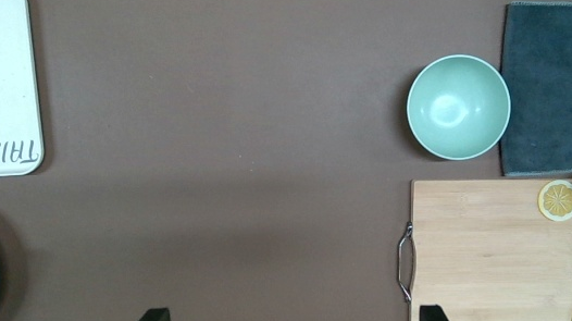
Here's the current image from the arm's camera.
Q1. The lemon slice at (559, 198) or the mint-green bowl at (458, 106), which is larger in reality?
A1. mint-green bowl

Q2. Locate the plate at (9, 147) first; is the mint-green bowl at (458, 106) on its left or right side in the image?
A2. right

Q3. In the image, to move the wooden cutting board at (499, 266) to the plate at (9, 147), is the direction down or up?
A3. up

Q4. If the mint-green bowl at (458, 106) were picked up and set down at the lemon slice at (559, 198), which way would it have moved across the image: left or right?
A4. right

